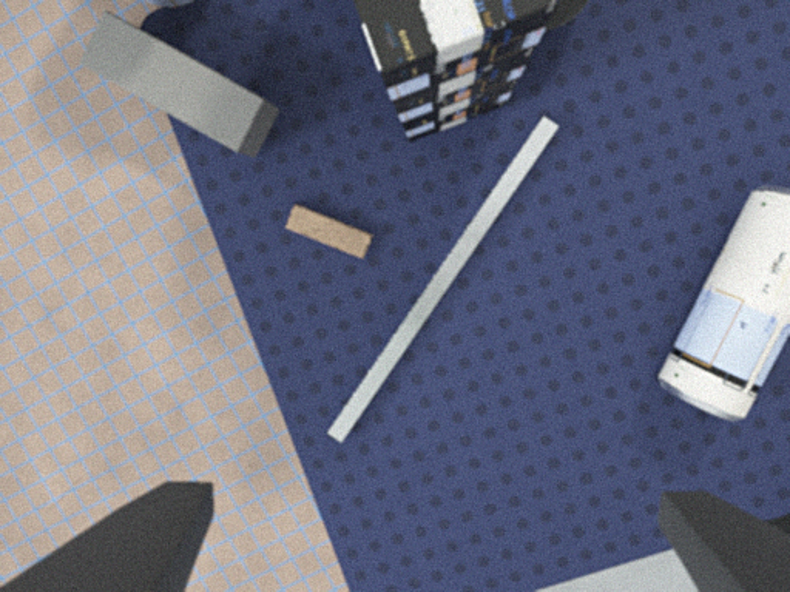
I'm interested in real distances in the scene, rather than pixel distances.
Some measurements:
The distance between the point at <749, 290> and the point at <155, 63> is 368 millimeters.
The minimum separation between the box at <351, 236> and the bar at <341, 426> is 45 millimeters.
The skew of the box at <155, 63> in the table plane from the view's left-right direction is 29°.
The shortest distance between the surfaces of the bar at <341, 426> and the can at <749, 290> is 121 millimeters.
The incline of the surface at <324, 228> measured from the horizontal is 1°.
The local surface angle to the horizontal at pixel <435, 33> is 0°.
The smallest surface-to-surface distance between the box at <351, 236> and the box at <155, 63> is 41 millimeters.
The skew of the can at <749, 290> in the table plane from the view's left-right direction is 66°.
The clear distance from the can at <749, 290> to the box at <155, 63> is 286 millimeters.
